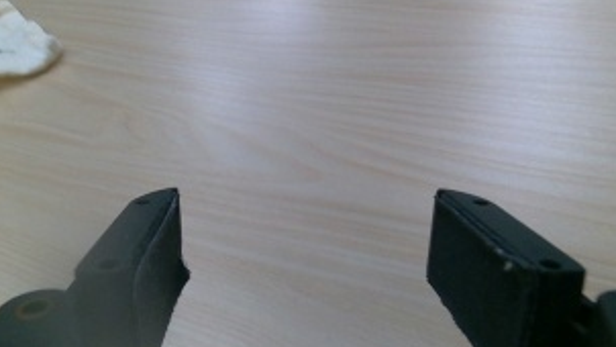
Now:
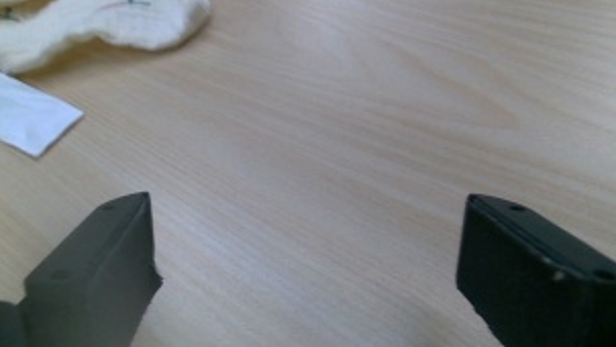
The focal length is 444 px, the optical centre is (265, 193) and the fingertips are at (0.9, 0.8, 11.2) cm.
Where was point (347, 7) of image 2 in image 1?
[182, 99]
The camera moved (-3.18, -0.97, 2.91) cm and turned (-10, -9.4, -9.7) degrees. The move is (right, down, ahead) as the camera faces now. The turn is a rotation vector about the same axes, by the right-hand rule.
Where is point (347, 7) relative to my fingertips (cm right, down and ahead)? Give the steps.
Same point in image 1: (182, 99)
Lens distortion: small
Corrected for the turn = (182, 99) rotated by (10, 9.4, 9.7) degrees = (277, 9)
Shift in x = 277 - 347 = -70 px
Pixels from centre = 277 - 265 = 12 px
Depth = (focal length * move right - pixels from centre * move ahead) / shift = (444 * (-3.18) - 12 * 2.91) / (-70) = (-1411.92 - 34.92) / (-70) = -1446.84 / (-70) = 20.7 cm
Right of the camera = (x - centre x) * depth / focal length = (347 - 265) * 20.7 / 444 = 3.8 cm
Down from the camera = (y - centre y) * depth / focal length = (7 - 193) * 20.7 / 444 = -8.7 cm
From the fingertips = (right, down, depth) - fingertips = (3.8, -8.7, 20.7) - (0.9, 0.8, 11.2) = (2.9, -9.5, 9.5) cm
Between the fingers? no
